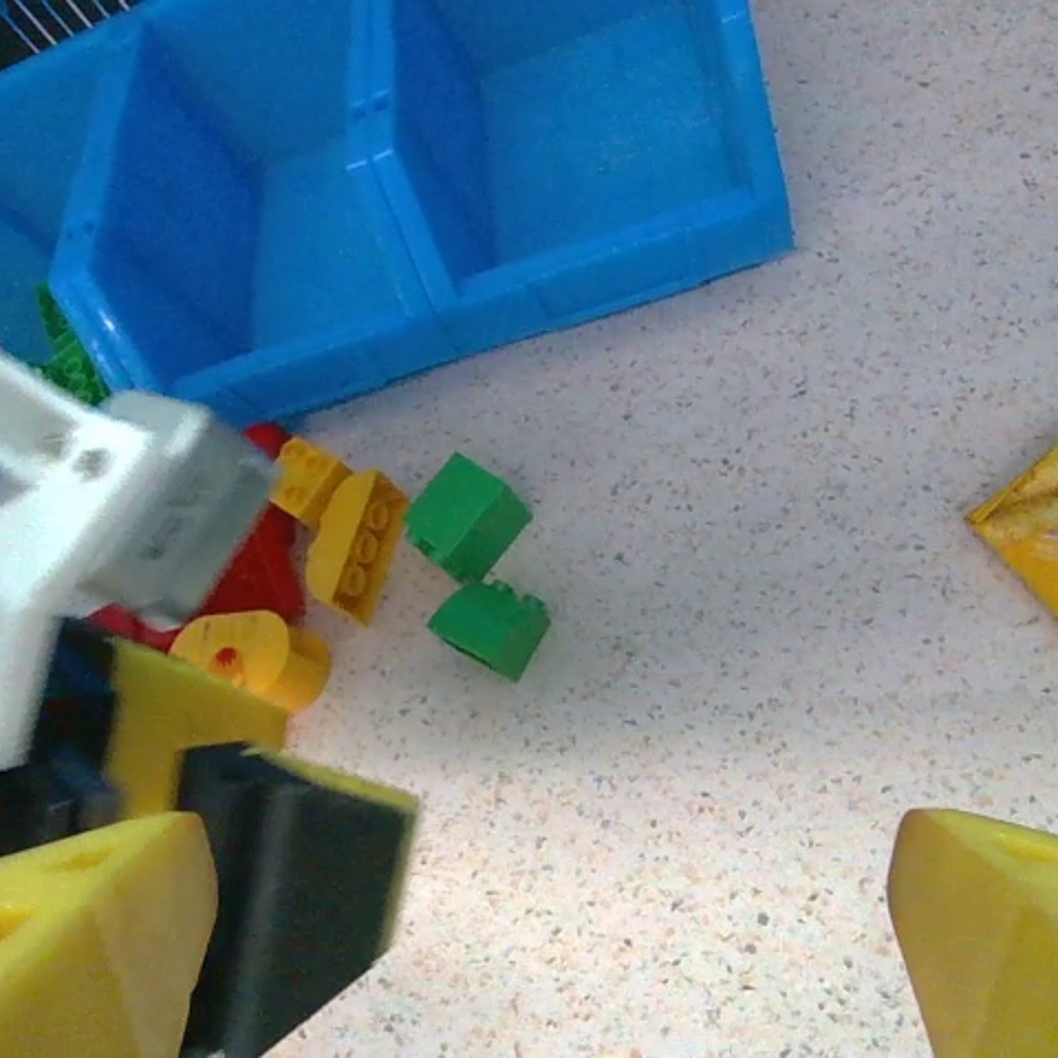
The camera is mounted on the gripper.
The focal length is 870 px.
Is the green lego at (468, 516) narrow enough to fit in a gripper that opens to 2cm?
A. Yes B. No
B
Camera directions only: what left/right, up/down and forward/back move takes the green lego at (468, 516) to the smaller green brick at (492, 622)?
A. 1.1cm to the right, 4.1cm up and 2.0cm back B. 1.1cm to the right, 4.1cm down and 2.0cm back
B
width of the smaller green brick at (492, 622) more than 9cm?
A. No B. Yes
A
